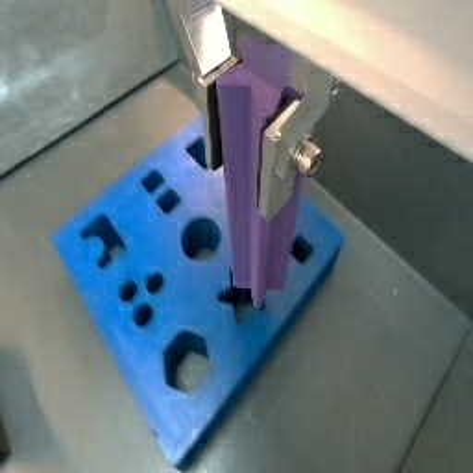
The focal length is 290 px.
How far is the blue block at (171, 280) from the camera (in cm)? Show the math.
Actual size ≈ 23.6 cm
Edge pixels: (80, 211), (267, 354)
Size in the image = √((267 - 80)² + (354 - 211)²) = 235 px
Distance = focal length × actual size / size in the image = 290 × 23.6 / 235 = 29.1 cm
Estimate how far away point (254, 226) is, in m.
0.170
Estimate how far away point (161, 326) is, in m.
0.266
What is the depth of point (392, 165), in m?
0.309
